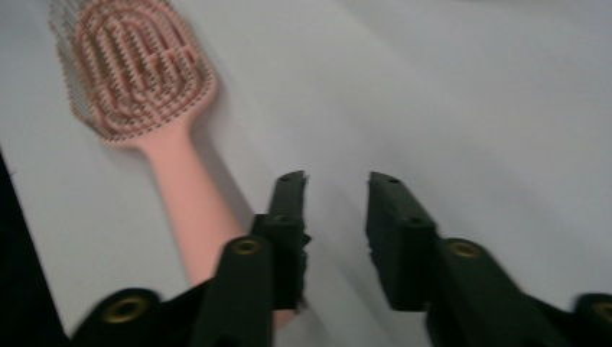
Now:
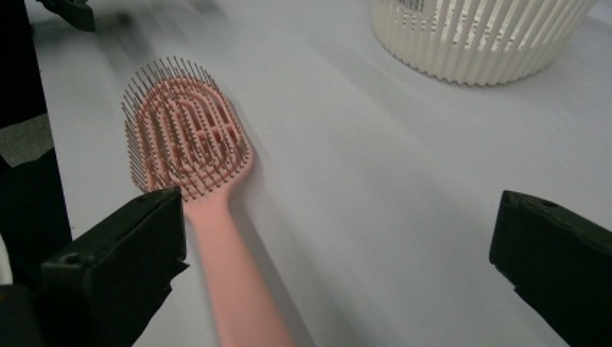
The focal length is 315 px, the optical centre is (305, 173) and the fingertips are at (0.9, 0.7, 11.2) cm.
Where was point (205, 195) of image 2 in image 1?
[162, 126]
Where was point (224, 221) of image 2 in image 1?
[185, 154]
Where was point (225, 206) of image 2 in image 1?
[186, 137]
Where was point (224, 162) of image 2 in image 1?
[182, 89]
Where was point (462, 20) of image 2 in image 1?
out of view
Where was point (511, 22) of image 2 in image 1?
out of view
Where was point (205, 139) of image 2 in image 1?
[158, 64]
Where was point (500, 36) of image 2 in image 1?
out of view
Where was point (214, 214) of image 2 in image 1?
[173, 147]
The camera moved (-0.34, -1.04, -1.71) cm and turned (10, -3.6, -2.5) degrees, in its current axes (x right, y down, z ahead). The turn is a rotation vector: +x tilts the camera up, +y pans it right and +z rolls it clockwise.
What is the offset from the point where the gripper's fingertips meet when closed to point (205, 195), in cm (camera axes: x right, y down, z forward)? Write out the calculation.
Same point in image 1: (162, 126)
Lens distortion: small
With the camera's turn undone = (162, 126) rotated by (-10, 3.6, 2.5) degrees = (188, 176)
Parallax in y = 176 - 195 = -19 px
Pixels from centre = 176 - 173 = 3 px
Depth = (focal length * move down - pixels from centre * move ahead) / parallax = (315 * (-1.04) - 3 * (-1.71)) / (-19) = (-327.6 - (-5.13)) / (-19) = -322.47 / (-19) = 17.0 cm
Right of the camera = (x - centre x) * depth / focal length = (205 - 305) * 17.0 / 315 = -5.4 cm
Down from the camera = (y - centre y) * depth / focal length = (195 - 173) * 17.0 / 315 = 1.2 cm
From the fingertips = (right, down, depth) - fingertips = (-5.4, 1.2, 17.0) - (0.9, 0.7, 11.2) = (-6.3, 0.5, 5.8) cm
Is that point where the fingertips would close? no
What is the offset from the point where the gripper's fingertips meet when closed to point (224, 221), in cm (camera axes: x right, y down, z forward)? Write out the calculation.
Same point in image 1: (185, 154)
Lens distortion: small
With the camera's turn undone = (185, 154) rotated by (-10, 3.6, 2.5) degrees = (207, 204)
Parallax in x = 207 - 224 = -17 px
Pixels from centre = 207 - 305 = -98 px
Depth = (focal length * move right - pixels from centre * move ahead) / parallax = (315 * (-0.34) - (-98) * (-1.71)) / (-17) = (-107.1 - 167.58) / (-17) = -274.68 / (-17) = 16.2 cm
Right of the camera = (x - centre x) * depth / focal length = (224 - 305) * 16.2 / 315 = -4.2 cm
Down from the camera = (y - centre y) * depth / focal length = (221 - 173) * 16.2 / 315 = 2.5 cm
From the fingertips = (right, down, depth) - fingertips = (-4.2, 2.5, 16.2) - (0.9, 0.7, 11.2) = (-5.1, 1.8, 5.0) cm
Is that point where the fingertips would close? no
